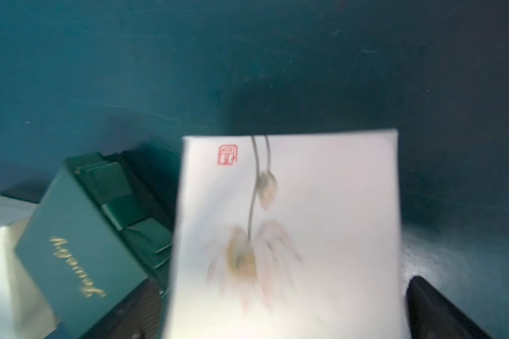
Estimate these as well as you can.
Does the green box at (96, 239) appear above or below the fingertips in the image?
Above
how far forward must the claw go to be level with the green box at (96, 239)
0.039 metres
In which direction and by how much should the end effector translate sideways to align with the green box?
Left by 0.099 metres
